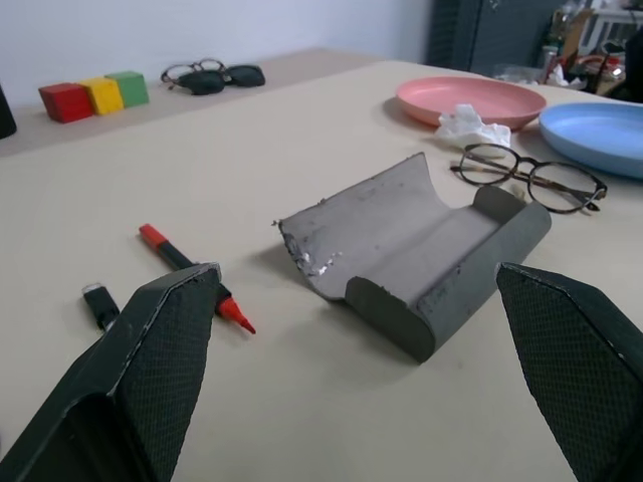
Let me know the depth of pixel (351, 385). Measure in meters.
0.180
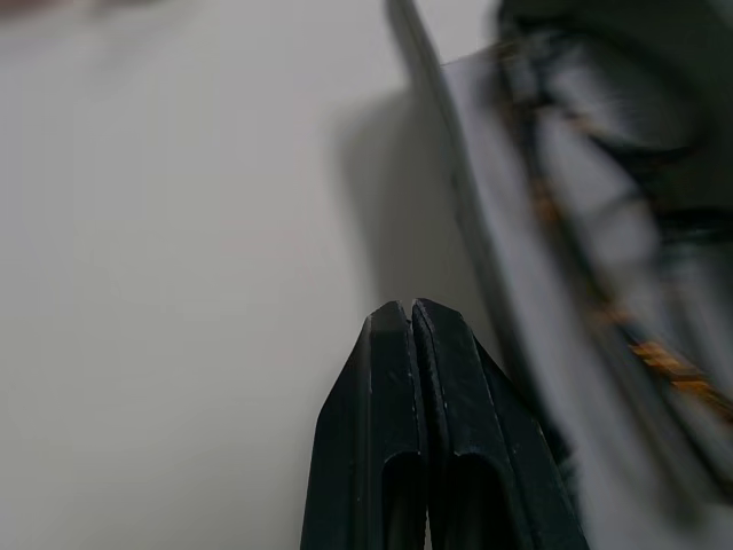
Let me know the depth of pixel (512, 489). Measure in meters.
0.055
